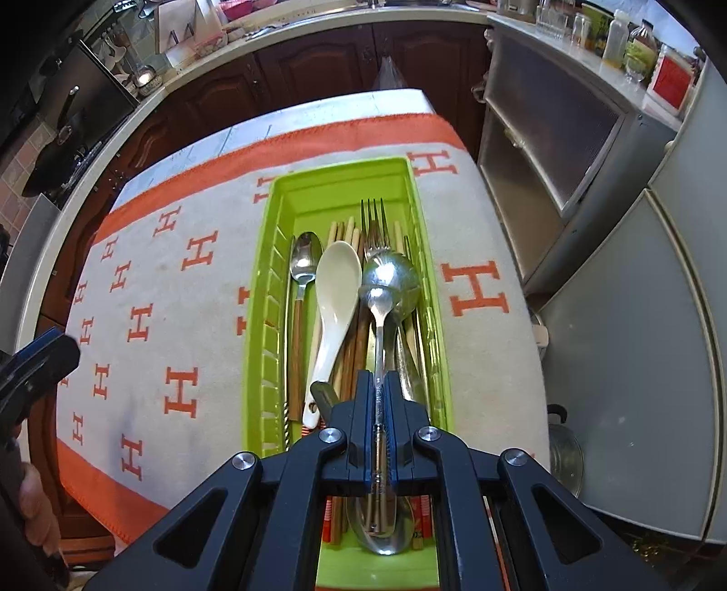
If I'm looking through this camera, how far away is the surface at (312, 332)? I'd estimate 19.9 cm.
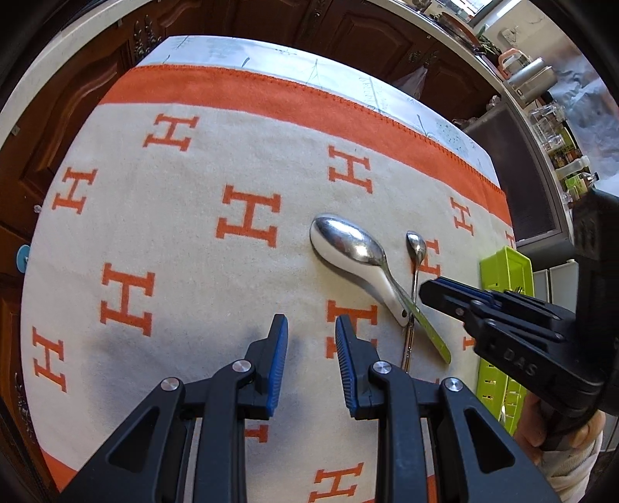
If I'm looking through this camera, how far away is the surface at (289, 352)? I'd estimate 16.0 cm.
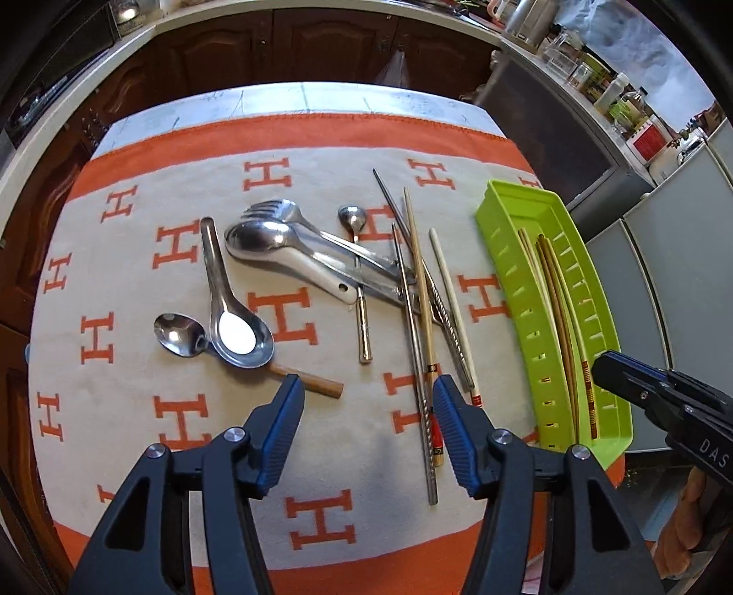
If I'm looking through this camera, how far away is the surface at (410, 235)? I'd estimate 23.5 cm.
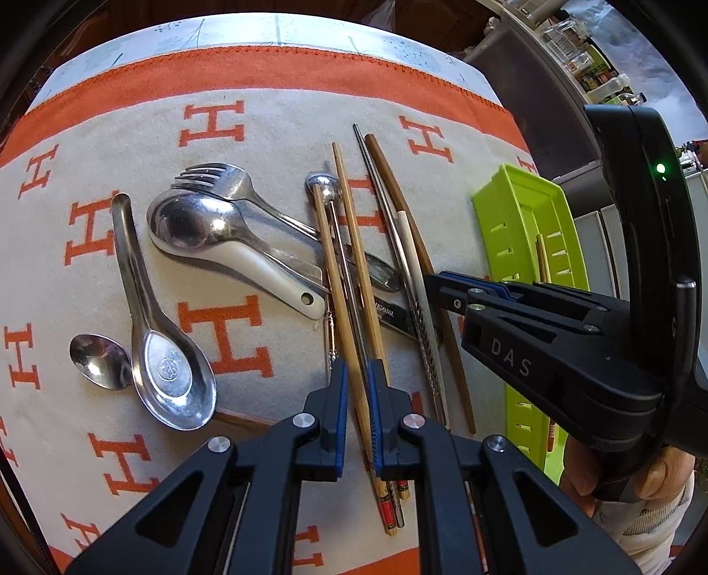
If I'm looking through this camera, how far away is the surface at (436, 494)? I'd estimate 4.8 cm.
